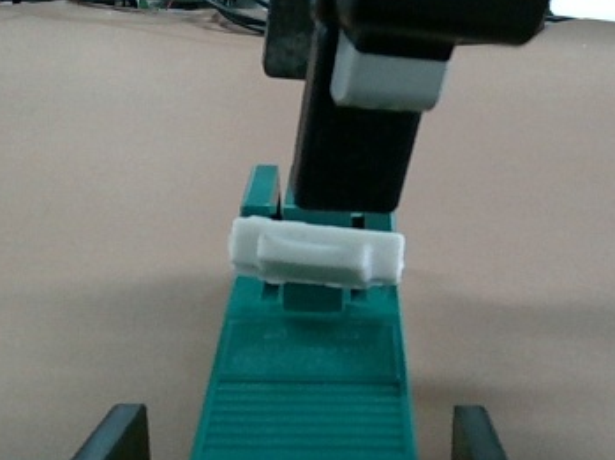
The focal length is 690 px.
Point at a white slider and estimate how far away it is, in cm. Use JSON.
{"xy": [274, 251], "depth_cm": 14.6}
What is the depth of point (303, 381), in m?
0.145
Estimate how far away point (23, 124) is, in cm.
35.5
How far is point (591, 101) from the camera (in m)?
0.418
